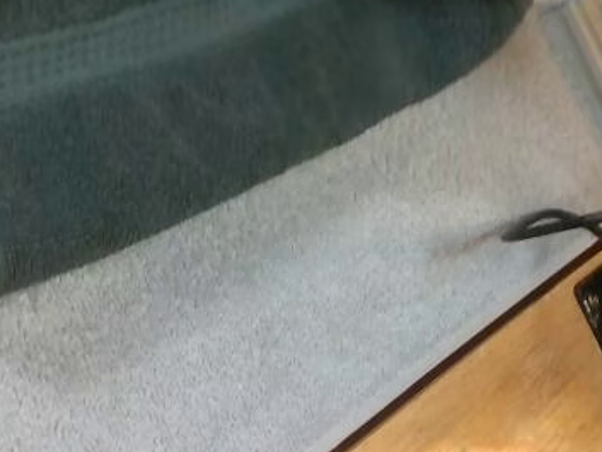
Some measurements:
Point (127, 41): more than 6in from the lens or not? Yes.
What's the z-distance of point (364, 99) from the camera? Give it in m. About 0.422m from the camera.
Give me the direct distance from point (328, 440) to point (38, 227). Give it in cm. Close to 13.0cm.
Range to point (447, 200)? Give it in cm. About 44.4cm from the camera.
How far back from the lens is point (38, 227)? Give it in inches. Point (38, 227) sits about 12.9in away.
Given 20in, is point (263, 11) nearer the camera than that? Yes.
